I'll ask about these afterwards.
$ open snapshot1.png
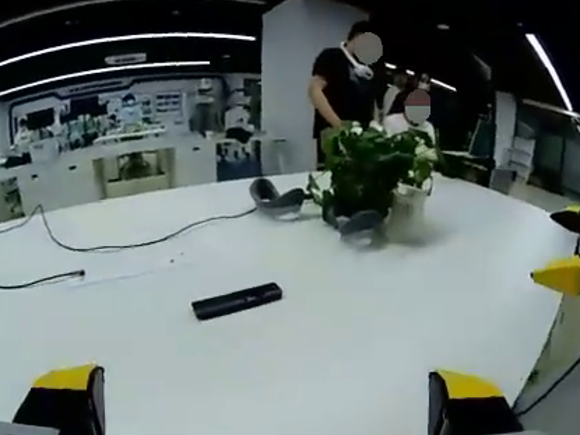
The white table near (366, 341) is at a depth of 0.38 meters.
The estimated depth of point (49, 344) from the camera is 0.30 meters.
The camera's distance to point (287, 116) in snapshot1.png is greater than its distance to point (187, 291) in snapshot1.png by 2.64 meters.
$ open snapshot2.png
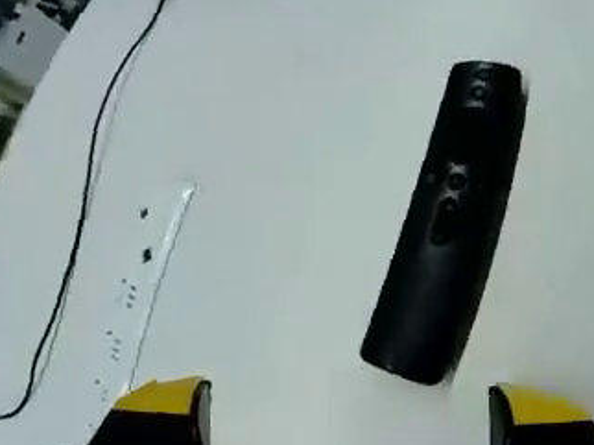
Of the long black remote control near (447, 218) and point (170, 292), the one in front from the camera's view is the long black remote control near (447, 218).
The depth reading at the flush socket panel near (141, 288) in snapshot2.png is 0.27 meters.
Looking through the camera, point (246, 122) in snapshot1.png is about 3.29 meters away.
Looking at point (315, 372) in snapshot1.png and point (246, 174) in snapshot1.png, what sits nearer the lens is point (315, 372) in snapshot1.png.
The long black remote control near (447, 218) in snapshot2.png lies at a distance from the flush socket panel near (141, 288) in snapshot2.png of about 0.22 meters.
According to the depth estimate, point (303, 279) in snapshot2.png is 0.20 meters from the camera.
